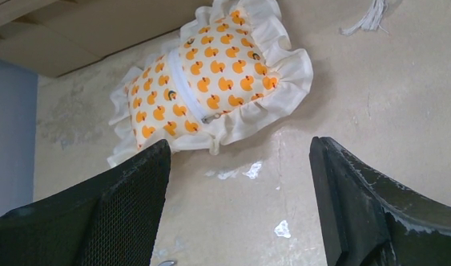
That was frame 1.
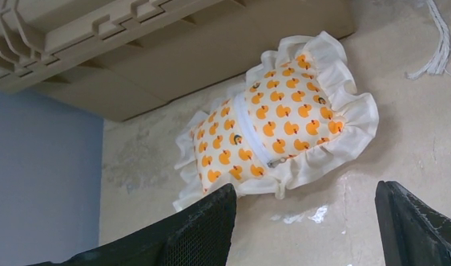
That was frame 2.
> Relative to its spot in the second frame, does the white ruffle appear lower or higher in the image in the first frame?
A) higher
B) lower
A
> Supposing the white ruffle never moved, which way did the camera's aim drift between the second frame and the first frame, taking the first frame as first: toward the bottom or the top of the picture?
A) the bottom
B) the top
B
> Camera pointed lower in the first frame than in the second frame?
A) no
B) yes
B
